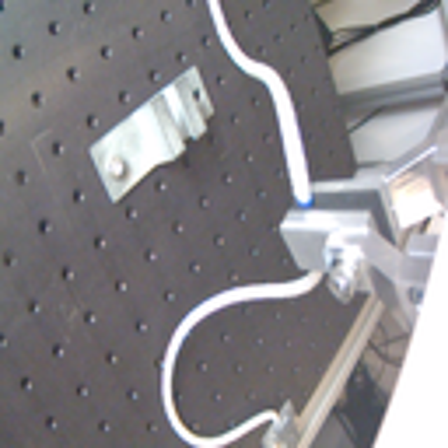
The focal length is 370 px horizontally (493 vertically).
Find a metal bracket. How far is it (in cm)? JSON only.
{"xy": [155, 134], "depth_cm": 22.0}
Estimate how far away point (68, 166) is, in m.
0.205
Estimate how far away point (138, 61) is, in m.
0.230
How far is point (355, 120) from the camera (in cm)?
116.6
